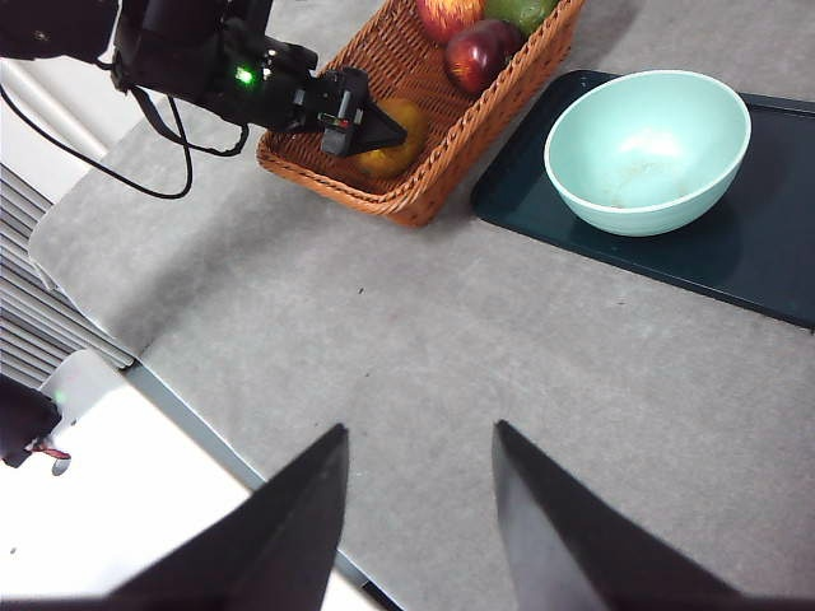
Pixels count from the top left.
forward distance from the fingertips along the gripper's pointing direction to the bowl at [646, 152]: 0.322 meters
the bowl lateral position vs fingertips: Right by 0.164 meters
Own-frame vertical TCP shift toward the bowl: Up
